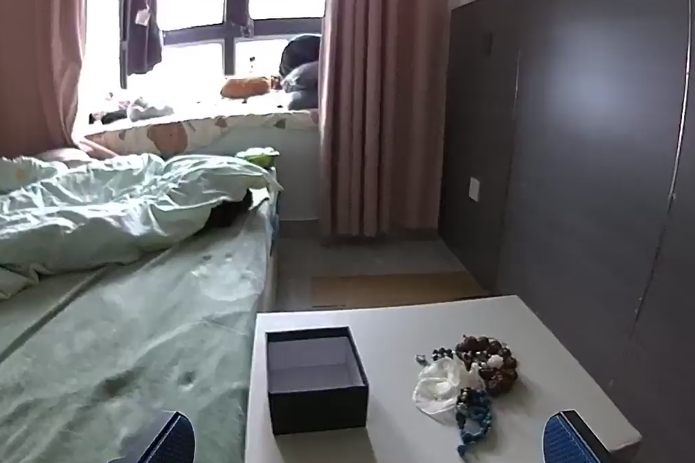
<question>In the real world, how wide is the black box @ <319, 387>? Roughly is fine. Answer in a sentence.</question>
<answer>The breadth of the black box @ <319, 387> is about 103 millimeters.</answer>
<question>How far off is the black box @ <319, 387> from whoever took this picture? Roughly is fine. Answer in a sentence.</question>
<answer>The camera is separated from the black box @ <319, 387> by 419 millimeters.</answer>
